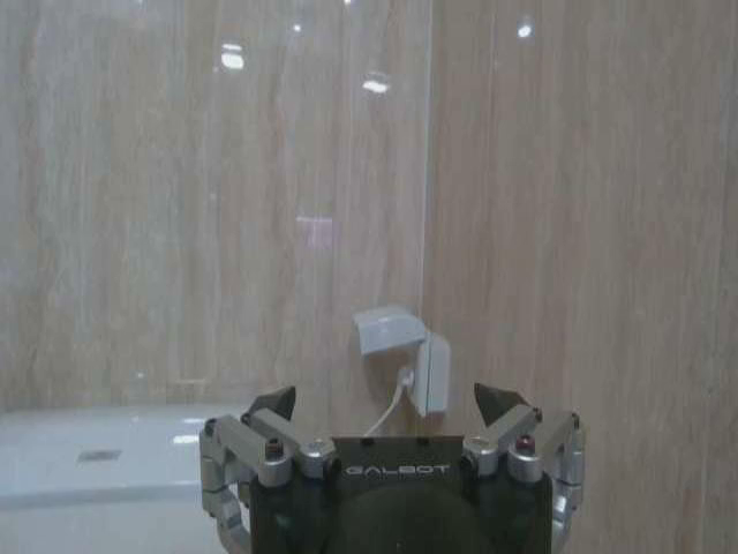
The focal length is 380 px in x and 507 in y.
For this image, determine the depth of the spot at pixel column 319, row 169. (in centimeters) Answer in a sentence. The estimated depth of the spot at pixel column 319, row 169 from the camera is 62.3 centimeters.
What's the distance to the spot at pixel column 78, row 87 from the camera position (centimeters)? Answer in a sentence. From where the picture was taken, the spot at pixel column 78, row 87 is about 55.2 centimeters away.
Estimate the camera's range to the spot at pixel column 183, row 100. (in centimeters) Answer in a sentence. From where the picture was taken, the spot at pixel column 183, row 100 is about 58.3 centimeters away.
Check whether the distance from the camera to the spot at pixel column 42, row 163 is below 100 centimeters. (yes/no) Yes.
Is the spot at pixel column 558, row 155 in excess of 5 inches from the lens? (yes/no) Yes.
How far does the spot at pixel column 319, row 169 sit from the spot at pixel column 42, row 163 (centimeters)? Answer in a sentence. Going straight from the spot at pixel column 42, row 163 to the spot at pixel column 319, row 169 covers 40.5 centimeters.
